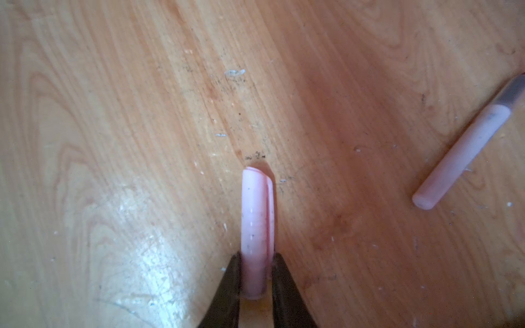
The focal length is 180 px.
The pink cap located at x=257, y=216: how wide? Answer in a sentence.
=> To fit around the pink cap located at x=257, y=216, the fingers should spread 0.02 metres.
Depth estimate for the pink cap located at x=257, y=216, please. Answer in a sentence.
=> The image puts the pink cap located at x=257, y=216 at a depth of 0.10 metres.
